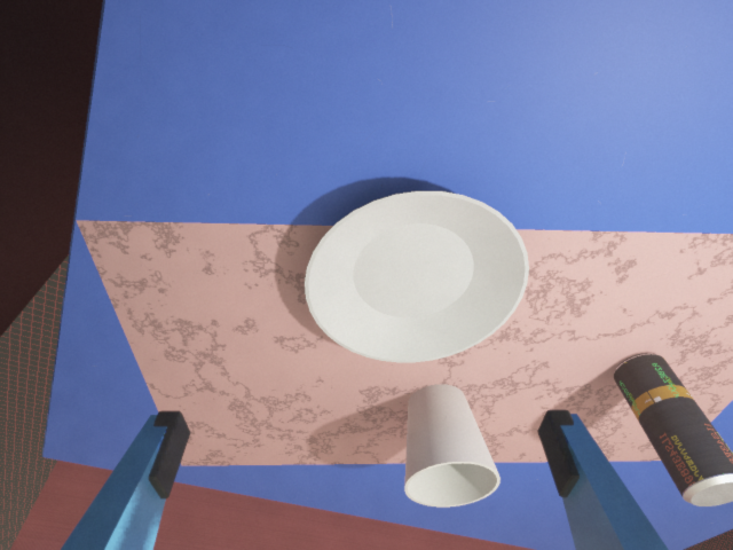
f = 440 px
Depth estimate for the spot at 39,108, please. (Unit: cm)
Maybe 49.5 cm.
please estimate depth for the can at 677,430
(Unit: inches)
I'd estimate 15.3 in.
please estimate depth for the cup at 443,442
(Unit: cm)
Depth: 41.2 cm.
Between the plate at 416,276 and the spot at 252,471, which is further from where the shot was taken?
The spot at 252,471 is deeper.
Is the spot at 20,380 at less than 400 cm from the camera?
yes
